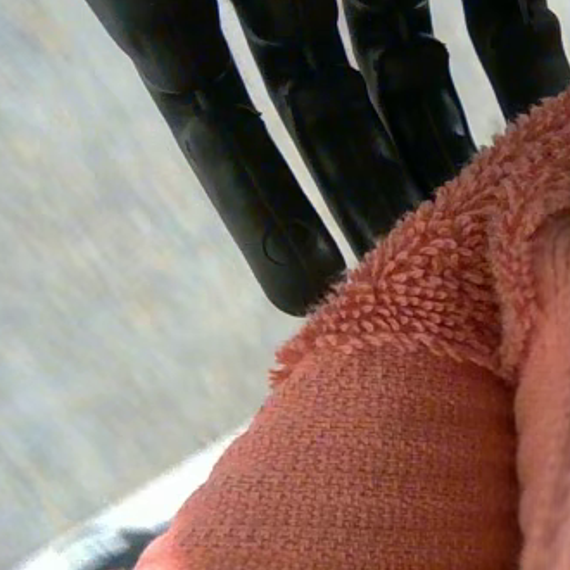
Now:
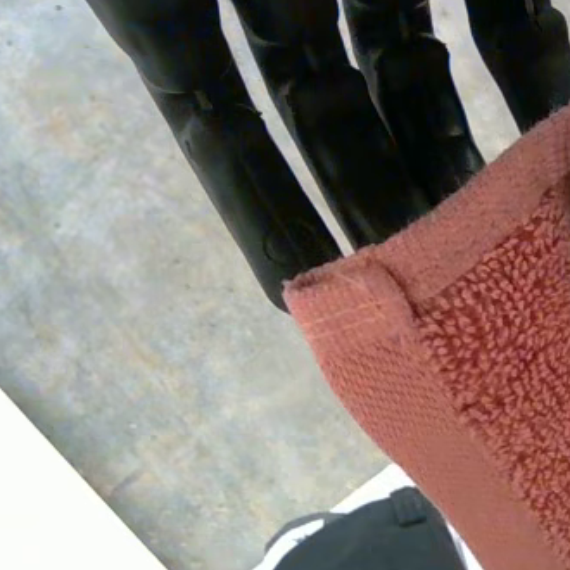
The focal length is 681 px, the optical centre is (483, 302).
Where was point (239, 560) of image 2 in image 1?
[17, 549]
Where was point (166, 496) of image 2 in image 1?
out of view
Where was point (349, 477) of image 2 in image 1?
[148, 471]
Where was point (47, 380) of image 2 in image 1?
out of view
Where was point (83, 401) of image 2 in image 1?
out of view
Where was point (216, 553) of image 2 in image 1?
out of view
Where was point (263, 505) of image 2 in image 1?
[53, 495]
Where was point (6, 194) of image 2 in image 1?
out of view
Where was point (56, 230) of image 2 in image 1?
out of view
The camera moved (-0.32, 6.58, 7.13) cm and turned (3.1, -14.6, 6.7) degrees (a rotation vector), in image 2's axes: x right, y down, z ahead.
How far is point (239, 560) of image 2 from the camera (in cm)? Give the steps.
In image 1: (17, 549)
Lens distortion: small
With the camera's turn undone = (17, 549) rotated by (-3.1, 14.6, -6.7) degrees = (260, 597)
Disparity in y = 597 - 560 = 37 px
Pixels from centre = 597 - 302 = 295 px
Depth = (focal length * move down - pixels from centre * move ahead) / disparity = (681 * 6.58 - 295 * 7.13) / 37 = (4480.98 - 2103.35) / 37 = 2377.63 / 37 = 64.3 cm
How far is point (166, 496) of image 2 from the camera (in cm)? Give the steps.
In image 1: out of view, so can't triangulate
Estimated depth ~ 61.4 cm
